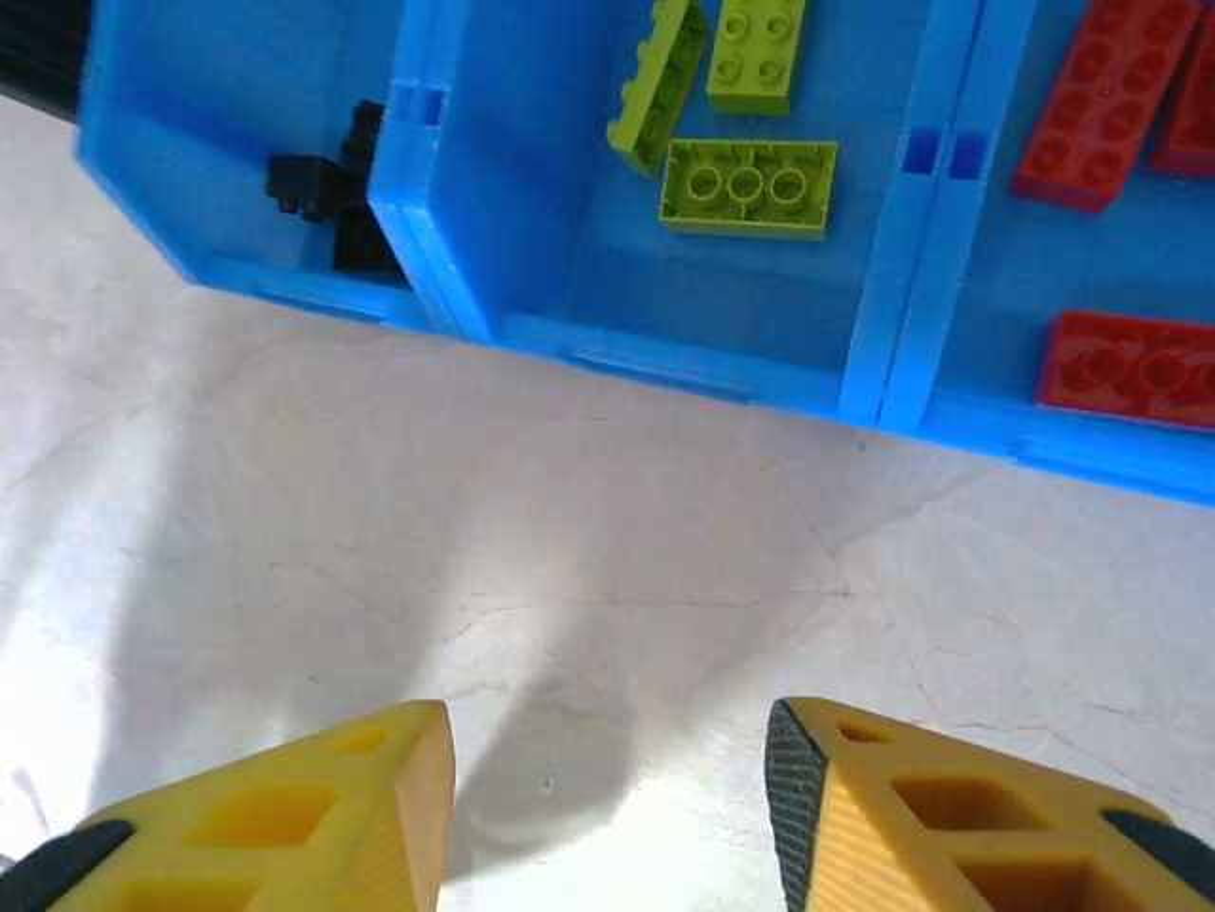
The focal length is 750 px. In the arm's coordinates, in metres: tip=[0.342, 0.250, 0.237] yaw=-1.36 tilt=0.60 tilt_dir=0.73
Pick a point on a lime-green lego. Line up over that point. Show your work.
Lime-green lego: pixel (669, 57)
Where the gripper would land: (787, 571)
Offset right in the picture: about -0.035 m
Offset up in the picture: about 0.201 m
Picture right, in the arm's axes = (cos(yaw), sin(yaw)) = (cos(-1.36), sin(-1.36)) = (0.209, -0.978)
Picture up, in the arm's axes = (-sin(yaw), cos(yaw)) = (0.978, 0.209)
Move = offset right * picture right + offset up * picture up = -0.035 * (0.209, -0.978) + 0.201 * (0.978, 0.209) = (0.189, 0.076) m
New position = tip + move = (0.342, 0.250) + (0.189, 0.076) = (0.531, 0.326) m
Length of the move = sqrt(0.189^2 + 0.076^2) = 0.204 m
Lined up already (within 0.02 m)? 0.204 >= 0.02, so no
